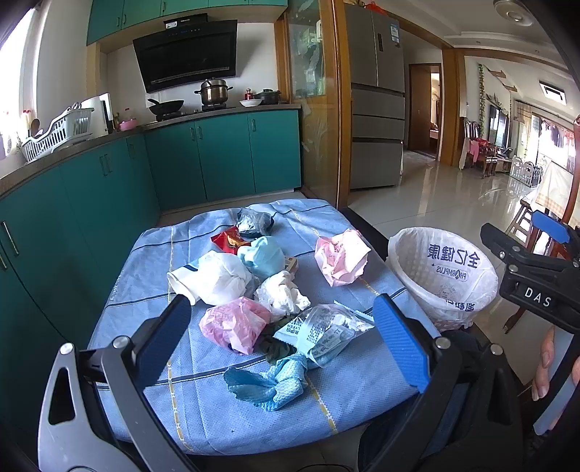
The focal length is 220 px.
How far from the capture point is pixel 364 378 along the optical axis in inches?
8.13

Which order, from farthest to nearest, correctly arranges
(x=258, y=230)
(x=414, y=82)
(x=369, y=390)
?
(x=414, y=82), (x=258, y=230), (x=369, y=390)

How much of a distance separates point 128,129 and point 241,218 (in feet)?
4.663

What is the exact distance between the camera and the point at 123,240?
97.2 cm

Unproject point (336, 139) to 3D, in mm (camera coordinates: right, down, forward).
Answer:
(355, -605, 1310)

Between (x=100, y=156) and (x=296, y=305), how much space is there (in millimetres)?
1138

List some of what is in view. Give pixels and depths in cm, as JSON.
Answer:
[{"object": "light blue bag", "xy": [263, 256], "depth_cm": 30.1}, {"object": "pink bag", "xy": [234, 323], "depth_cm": 22.9}, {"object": "blue cloth", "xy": [203, 410], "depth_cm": 18.1}, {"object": "printed liner", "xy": [440, 276], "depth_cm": 50.0}, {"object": "grey fridge", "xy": [377, 120], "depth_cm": 171.3}, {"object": "pink wrapper", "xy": [341, 261], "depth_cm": 33.1}]

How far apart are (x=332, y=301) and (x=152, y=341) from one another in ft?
0.948

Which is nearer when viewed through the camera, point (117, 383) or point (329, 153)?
point (117, 383)

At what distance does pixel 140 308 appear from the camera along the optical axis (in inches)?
12.21

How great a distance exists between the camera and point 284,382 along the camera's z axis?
0.196 m

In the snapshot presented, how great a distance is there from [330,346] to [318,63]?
5.447ft

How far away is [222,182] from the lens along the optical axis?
180.8 centimetres

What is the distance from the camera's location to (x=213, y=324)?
0.756ft

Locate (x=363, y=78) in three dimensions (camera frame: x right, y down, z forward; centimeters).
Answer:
(71.8, -134.5, 148.8)

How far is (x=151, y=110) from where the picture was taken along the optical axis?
4.814 feet

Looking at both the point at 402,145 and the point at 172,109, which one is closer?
the point at 172,109

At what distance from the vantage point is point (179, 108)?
63.03 inches
